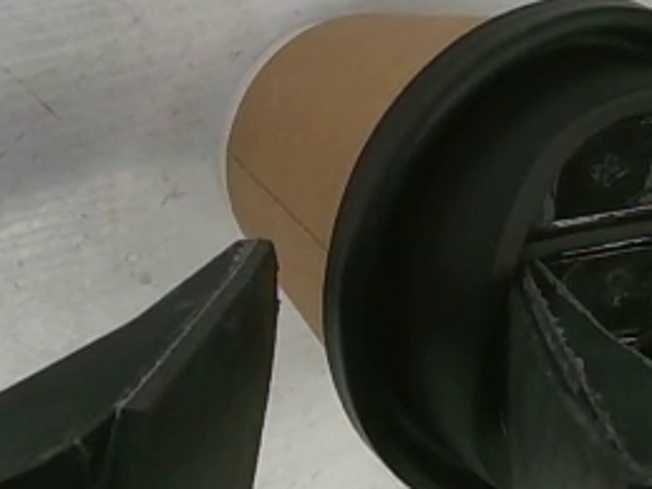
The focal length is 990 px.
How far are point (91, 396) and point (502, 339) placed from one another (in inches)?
2.57

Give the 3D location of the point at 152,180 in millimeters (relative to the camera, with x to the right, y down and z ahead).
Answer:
(-38, -15, 225)

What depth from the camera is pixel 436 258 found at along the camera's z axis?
14.1cm

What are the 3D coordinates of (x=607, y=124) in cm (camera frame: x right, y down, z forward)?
(4.0, -1.7, 13.8)

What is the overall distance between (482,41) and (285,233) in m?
0.054

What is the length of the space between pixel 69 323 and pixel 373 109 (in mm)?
101

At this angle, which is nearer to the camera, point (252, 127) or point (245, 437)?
point (245, 437)

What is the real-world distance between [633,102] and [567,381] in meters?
0.061

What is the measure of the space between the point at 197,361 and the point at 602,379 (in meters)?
0.041

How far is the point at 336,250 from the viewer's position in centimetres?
14.6

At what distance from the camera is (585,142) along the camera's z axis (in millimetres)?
137

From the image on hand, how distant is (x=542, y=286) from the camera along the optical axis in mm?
124

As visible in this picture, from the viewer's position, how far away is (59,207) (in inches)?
8.57

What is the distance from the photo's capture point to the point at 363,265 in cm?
14.6

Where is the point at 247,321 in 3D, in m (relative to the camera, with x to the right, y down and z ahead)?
(-0.010, 0.010, 0.134)

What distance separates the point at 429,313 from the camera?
14.3cm

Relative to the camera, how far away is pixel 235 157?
0.223m

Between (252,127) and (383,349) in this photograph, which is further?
(252,127)

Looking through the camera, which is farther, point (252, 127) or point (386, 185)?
point (252, 127)

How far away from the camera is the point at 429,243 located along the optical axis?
0.143 meters

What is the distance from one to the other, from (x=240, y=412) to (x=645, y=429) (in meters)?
0.062
